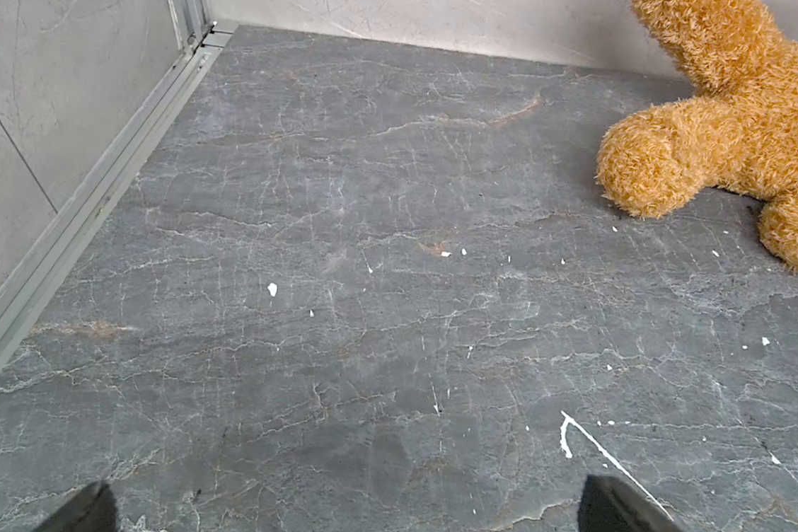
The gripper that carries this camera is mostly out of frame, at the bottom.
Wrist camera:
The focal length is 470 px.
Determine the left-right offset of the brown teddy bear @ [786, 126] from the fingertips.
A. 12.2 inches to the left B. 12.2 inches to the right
B.
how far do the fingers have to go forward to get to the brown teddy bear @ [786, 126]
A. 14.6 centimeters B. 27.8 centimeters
B.
